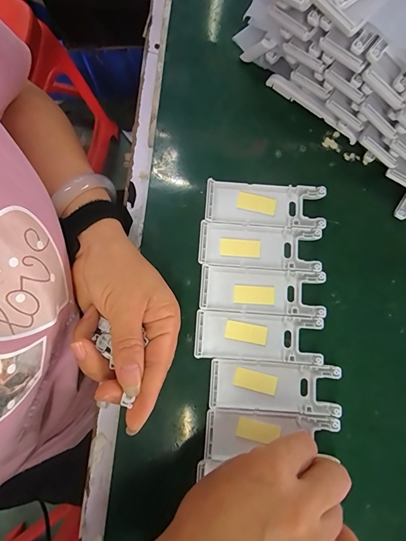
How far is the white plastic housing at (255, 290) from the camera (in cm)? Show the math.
Edges: (199, 299), (324, 307)
Actual size: about 10.7 cm
Size in the image = sqrt((324 - 199)^2 + (307 - 299)^2) = 125 px
Focal length: about 330 px
Distance from the camera = focal length * actual size / size in the image = 330 * 10.7 / 125 = 28.2 cm
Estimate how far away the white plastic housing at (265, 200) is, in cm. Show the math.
Edges: (204, 212), (325, 221)
Actual size: about 10.9 cm
Size in the image = sqrt((325 - 204)^2 + (221 - 212)^2) = 121 px
Distance from the camera = focal length * actual size / size in the image = 330 * 10.9 / 121 = 29.7 cm
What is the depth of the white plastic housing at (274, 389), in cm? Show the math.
Edges: (209, 395), (340, 406)
Actual size: about 10.8 cm
Size in the image = sqrt((340 - 209)^2 + (406 - 395)^2) = 131 px
Distance from the camera = focal length * actual size / size in the image = 330 * 10.8 / 131 = 27.2 cm
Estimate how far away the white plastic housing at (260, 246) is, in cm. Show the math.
Edges: (198, 253), (321, 263)
Actual size: about 10.9 cm
Size in the image = sqrt((321 - 198)^2 + (263 - 253)^2) = 123 px
Distance from the camera = focal length * actual size / size in the image = 330 * 10.9 / 123 = 29.2 cm
